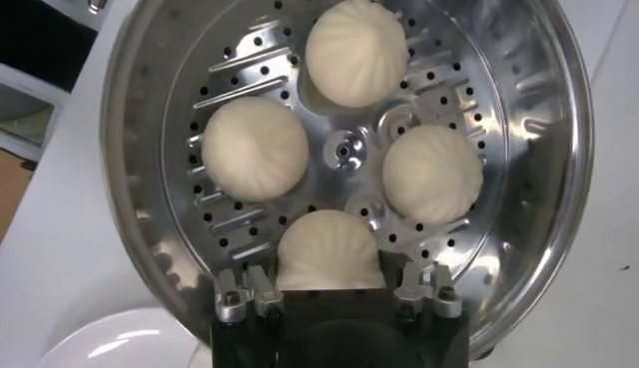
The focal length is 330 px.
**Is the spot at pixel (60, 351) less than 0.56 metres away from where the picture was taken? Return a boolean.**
true

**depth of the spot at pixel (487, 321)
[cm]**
21.9 centimetres.

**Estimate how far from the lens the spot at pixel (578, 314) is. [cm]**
Maybe 45.0 centimetres.

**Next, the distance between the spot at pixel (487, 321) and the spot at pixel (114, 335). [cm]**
I'd say 38.7 centimetres.

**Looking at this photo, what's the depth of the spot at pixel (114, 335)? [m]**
The spot at pixel (114, 335) sits about 0.370 metres away.

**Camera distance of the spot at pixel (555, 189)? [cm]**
Somewhere near 21.7 centimetres.

